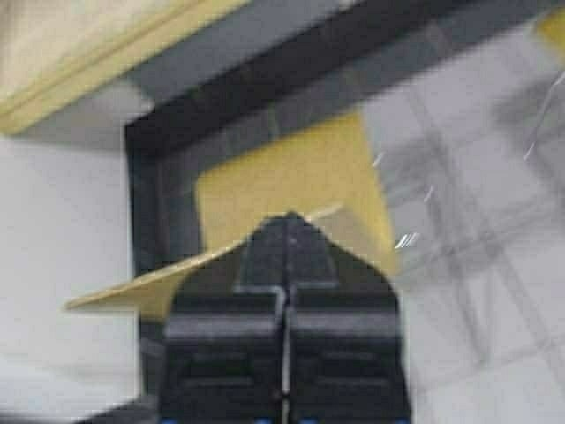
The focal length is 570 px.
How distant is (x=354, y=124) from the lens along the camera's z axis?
3.497ft

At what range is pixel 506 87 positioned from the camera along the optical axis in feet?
4.650

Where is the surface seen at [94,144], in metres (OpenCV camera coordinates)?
(-0.572, -0.144, 1.543)

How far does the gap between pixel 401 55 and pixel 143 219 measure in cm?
85.3

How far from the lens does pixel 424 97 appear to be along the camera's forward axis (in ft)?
4.970

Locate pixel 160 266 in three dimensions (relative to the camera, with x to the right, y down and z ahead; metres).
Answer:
(-0.408, 0.192, 1.599)

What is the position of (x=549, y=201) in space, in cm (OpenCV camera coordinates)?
(53.6, 0.9, 126.0)

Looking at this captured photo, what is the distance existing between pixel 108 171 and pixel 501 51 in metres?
1.089

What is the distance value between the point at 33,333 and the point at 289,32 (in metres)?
0.977

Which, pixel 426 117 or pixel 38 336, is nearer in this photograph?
pixel 38 336

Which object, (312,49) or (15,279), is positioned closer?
(15,279)

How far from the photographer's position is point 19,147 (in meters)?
1.264

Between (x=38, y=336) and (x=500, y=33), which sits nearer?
(x=38, y=336)

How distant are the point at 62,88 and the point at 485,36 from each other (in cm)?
105.7

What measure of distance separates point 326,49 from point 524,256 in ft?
2.600

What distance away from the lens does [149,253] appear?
157.6 cm

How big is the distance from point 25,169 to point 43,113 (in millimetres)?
170

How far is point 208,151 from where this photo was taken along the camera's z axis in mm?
1742

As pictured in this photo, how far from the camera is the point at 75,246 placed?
4.261 ft

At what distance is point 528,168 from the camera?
1315mm

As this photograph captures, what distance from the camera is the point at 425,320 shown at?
4.170 ft
